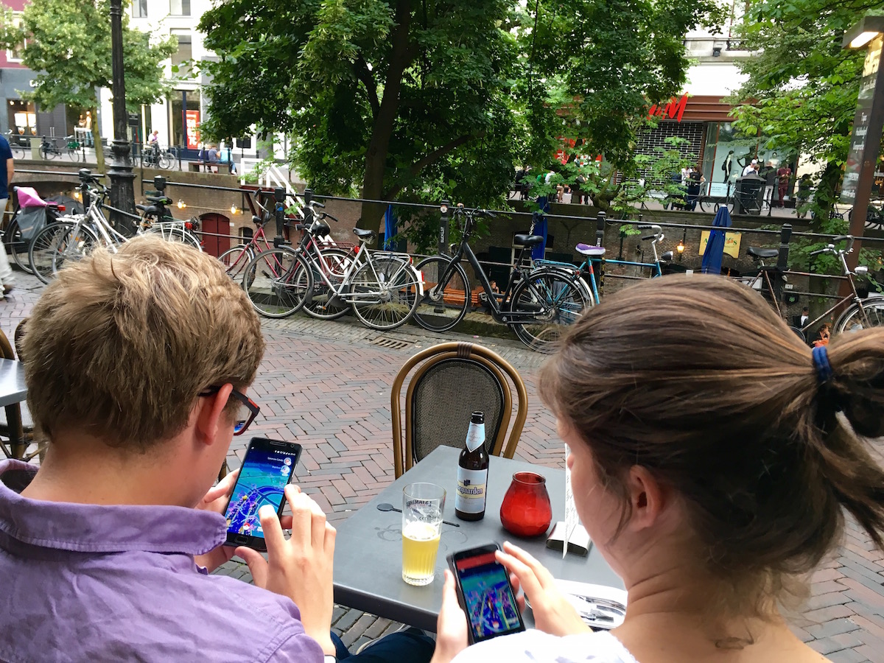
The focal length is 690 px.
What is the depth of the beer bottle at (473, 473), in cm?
192.0
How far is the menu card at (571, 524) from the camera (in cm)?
180.2
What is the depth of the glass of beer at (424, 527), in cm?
165.3
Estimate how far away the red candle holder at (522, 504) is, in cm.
183.9
